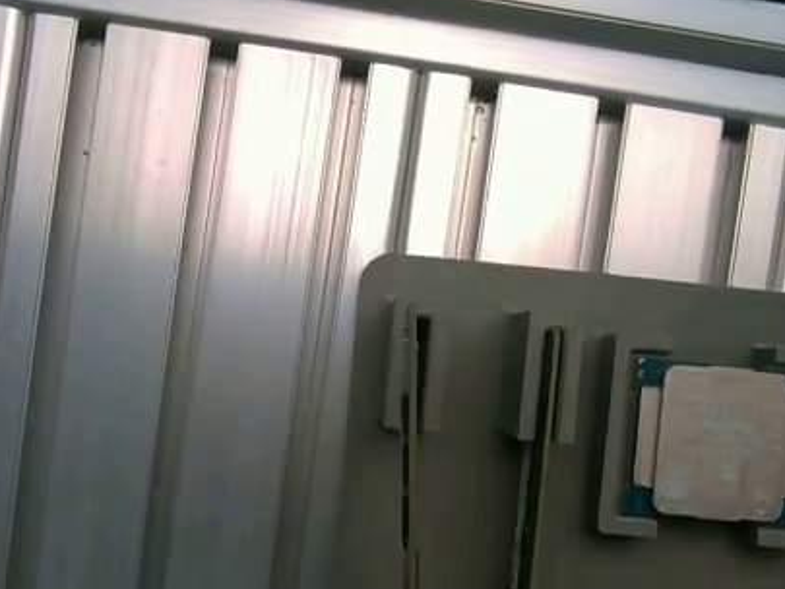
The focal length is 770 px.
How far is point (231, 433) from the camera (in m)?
0.231
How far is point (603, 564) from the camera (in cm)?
22.8
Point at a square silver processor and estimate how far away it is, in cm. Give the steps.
Pixel: (722, 431)
Opposite edges: (714, 520), (725, 368)
Size in the image = sqrt((725 - 714)**2 + (520 - 368)**2) = 152 px
Actual size ~ 4.4 cm
Distance = focal length * actual size / size in the image = 770 * 4.4 / 152 = 22.3 cm
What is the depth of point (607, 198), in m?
0.235
